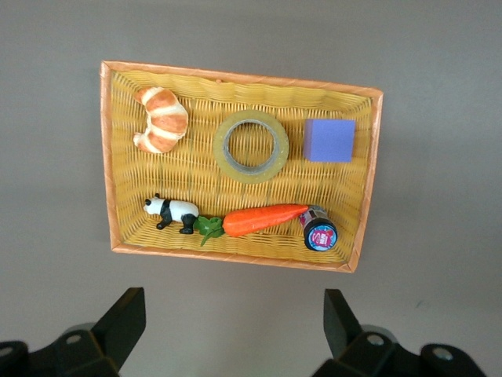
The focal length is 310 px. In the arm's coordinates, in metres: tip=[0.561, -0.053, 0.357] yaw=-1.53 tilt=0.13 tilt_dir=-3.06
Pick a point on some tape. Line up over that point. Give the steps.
Tape: at (246, 174)
Where the gripper would land: (246, 183)
Offset right in the image ≈ 0.003 m
Offset up in the image ≈ 0.022 m
Image right, in the arm's axes = (cos(yaw), sin(yaw)) = (cos(-1.53), sin(-1.53)) = (0.041, -0.999)
Image up, in the arm's axes = (-sin(yaw), cos(yaw)) = (0.999, 0.041)
Move = offset right * image right + offset up * image up = 0.003 * (0.041, -0.999) + 0.022 * (0.999, 0.041) = (0.022, -0.002) m
Goal = tip + move = (0.561, -0.053) + (0.022, -0.002) = (0.583, -0.055) m
Distance to move = sqrt(0.022^2 + (-0.002)^2) = 0.022 m
Lined up already (within 0.02 m)? 0.022 >= 0.02, so no
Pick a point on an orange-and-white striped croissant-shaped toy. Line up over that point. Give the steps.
Orange-and-white striped croissant-shaped toy: at (168, 117)
Where the gripper would land: (246, 183)
Offset right in the image ≈ -0.109 m
Offset up in the image ≈ 0.110 m
Image right, in the arm's axes = (cos(yaw), sin(yaw)) = (cos(-1.53), sin(-1.53)) = (0.041, -0.999)
Image up, in the arm's axes = (-sin(yaw), cos(yaw)) = (0.999, 0.041)
Move = offset right * image right + offset up * image up = -0.109 * (0.041, -0.999) + 0.110 * (0.999, 0.041) = (0.105, 0.113) m
Goal = tip + move = (0.561, -0.053) + (0.105, 0.113) = (0.666, 0.060) m
Distance to move = sqrt(0.105^2 + 0.113^2) = 0.154 m
Lined up already (within 0.02 m)? 0.154 >= 0.02, so no
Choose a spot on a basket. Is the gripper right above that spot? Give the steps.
Basket: at (187, 174)
Where the gripper would land: (246, 183)
Offset right in the image ≈ -0.098 m
Offset up in the image ≈ 0.017 m
Image right, in the arm's axes = (cos(yaw), sin(yaw)) = (cos(-1.53), sin(-1.53)) = (0.041, -0.999)
Image up, in the arm's axes = (-sin(yaw), cos(yaw)) = (0.999, 0.041)
Move = offset right * image right + offset up * image up = -0.098 * (0.041, -0.999) + 0.017 * (0.999, 0.041) = (0.013, 0.099) m
Goal = tip + move = (0.561, -0.053) + (0.013, 0.099) = (0.574, 0.046) m
Distance to move = sqrt(0.013^2 + 0.099^2) = 0.100 m
Lined up (within 0.02 m)? 0.100 >= 0.02, so no
